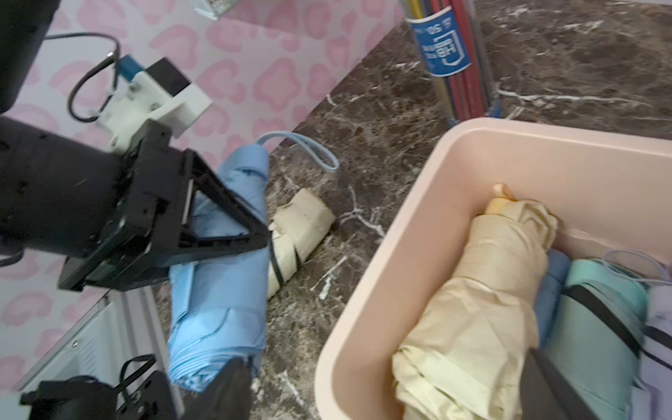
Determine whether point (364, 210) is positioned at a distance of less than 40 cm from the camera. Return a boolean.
False

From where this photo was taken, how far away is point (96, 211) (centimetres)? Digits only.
19.7

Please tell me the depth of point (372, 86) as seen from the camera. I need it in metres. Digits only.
0.612

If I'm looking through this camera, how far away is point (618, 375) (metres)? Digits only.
0.242

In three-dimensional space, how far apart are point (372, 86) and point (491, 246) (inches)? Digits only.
16.0

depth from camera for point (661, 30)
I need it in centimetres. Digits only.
39.1

